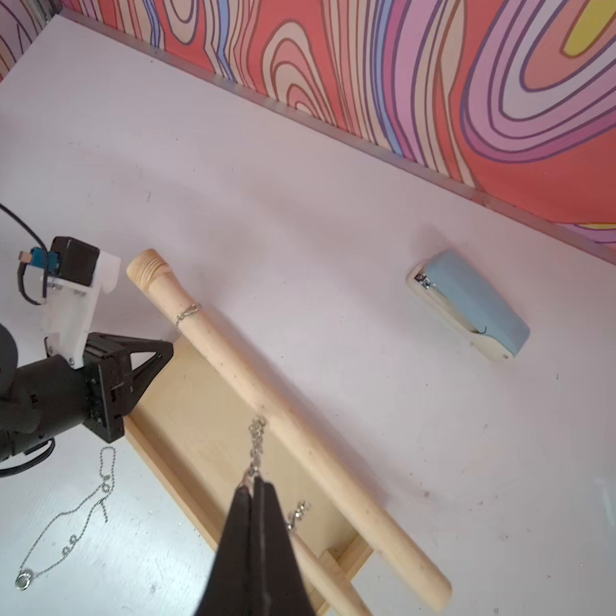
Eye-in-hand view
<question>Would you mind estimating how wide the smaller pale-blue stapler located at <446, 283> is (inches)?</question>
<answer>About 2.7 in across.</answer>
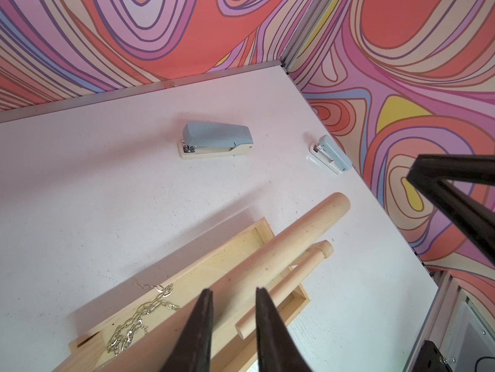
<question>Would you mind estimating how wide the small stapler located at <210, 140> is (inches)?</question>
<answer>About 2.6 in across.</answer>
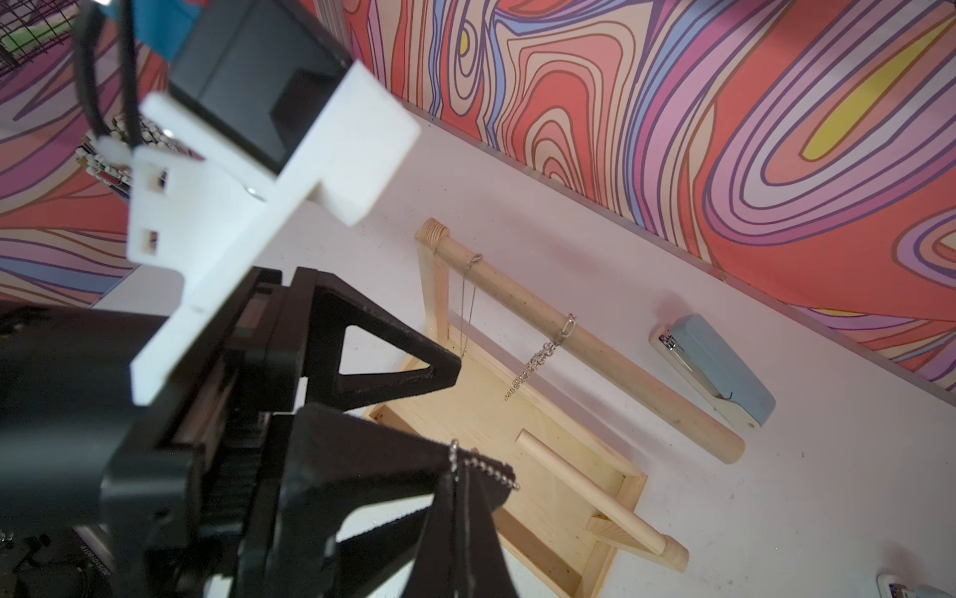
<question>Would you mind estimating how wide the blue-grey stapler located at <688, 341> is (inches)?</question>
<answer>About 2.6 in across.</answer>
